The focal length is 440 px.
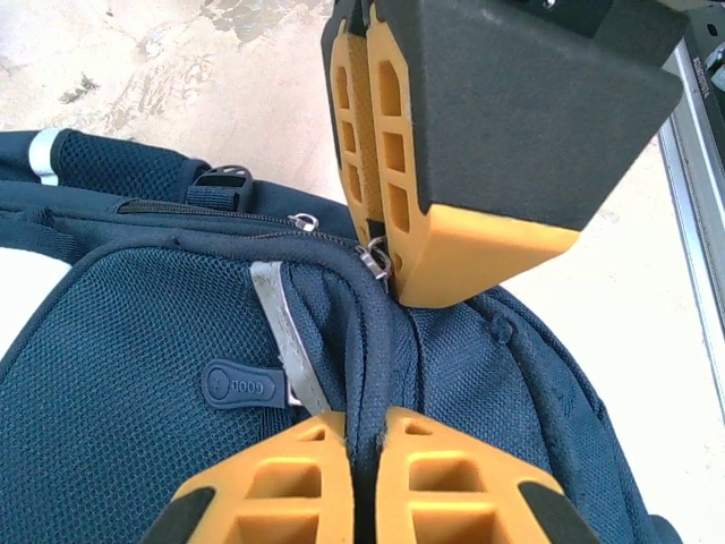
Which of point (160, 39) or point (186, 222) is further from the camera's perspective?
point (160, 39)

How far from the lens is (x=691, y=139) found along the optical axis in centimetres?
31.0

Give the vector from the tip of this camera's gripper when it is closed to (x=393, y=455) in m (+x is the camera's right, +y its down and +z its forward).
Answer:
(0.005, -0.004, -0.023)

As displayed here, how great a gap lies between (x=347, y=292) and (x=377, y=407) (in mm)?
30

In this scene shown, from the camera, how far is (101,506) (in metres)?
0.111

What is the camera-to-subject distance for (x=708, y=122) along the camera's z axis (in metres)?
0.314

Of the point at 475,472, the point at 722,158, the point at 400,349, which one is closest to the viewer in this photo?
the point at 475,472

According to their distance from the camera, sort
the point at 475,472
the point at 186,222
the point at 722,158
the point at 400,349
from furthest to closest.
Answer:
the point at 722,158 > the point at 186,222 > the point at 400,349 > the point at 475,472

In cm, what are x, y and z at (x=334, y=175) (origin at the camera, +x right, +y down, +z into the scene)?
(-1.6, -6.3, 29.6)

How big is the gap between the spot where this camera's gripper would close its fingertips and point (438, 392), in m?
0.022

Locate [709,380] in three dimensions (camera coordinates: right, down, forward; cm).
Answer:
(18.4, 5.8, 22.8)

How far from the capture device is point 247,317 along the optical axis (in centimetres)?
11.6

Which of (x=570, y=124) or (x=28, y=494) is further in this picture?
(x=28, y=494)

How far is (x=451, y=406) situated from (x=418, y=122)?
0.066 m

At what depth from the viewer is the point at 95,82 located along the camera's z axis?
0.345 metres

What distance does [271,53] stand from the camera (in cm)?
35.9

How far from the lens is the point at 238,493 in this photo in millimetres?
62

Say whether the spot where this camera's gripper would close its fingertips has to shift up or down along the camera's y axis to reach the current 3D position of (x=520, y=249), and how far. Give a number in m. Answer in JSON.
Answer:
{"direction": "up", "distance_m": 0.038}

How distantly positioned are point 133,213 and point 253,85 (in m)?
0.216

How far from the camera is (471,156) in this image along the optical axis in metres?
0.076

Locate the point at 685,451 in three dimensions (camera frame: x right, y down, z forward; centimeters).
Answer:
(15.9, 8.8, 21.2)

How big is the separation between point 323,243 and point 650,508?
207mm

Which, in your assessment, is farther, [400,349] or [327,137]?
[327,137]

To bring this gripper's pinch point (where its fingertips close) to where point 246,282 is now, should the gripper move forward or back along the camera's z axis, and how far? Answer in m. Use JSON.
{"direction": "forward", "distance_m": 0.024}

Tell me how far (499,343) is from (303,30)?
1.149 ft

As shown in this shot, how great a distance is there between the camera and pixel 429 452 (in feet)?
0.235

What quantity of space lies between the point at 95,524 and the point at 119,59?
366 mm
